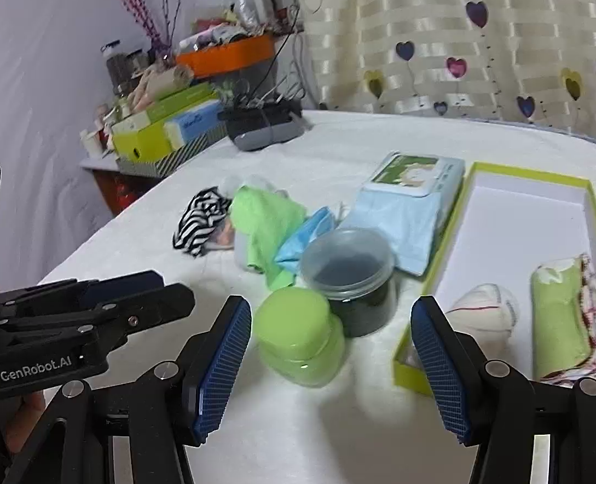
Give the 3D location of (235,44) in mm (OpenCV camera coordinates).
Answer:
(-180, -529, 790)

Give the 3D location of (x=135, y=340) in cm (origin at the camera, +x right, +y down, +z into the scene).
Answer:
(-16.5, 10.1, 30.3)

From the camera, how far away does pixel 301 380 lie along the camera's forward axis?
0.221 m

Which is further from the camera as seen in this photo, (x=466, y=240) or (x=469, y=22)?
(x=469, y=22)

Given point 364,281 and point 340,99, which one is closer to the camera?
point 364,281

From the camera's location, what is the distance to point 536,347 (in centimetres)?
18.5

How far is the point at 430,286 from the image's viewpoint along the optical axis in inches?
9.82

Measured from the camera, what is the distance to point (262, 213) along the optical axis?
1.083 feet

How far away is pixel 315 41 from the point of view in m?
0.675

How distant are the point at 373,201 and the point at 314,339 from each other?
13.9 cm

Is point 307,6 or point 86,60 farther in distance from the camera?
point 86,60

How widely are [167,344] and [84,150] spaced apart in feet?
3.746

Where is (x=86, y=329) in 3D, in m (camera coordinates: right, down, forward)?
(-0.085, 0.036, 0.112)

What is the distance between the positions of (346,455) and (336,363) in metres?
0.067

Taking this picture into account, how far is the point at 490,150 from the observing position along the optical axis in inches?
17.05

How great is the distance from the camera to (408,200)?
10.78 inches

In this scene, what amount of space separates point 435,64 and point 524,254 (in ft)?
1.846

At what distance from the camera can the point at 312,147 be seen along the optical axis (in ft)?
1.878

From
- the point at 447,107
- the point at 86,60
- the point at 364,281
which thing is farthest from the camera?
the point at 86,60

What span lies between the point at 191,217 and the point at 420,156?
0.884ft

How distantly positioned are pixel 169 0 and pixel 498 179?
1.167m

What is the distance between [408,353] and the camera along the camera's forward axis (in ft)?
0.676

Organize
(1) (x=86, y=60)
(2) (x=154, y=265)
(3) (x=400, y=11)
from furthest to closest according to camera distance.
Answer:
(1) (x=86, y=60)
(3) (x=400, y=11)
(2) (x=154, y=265)
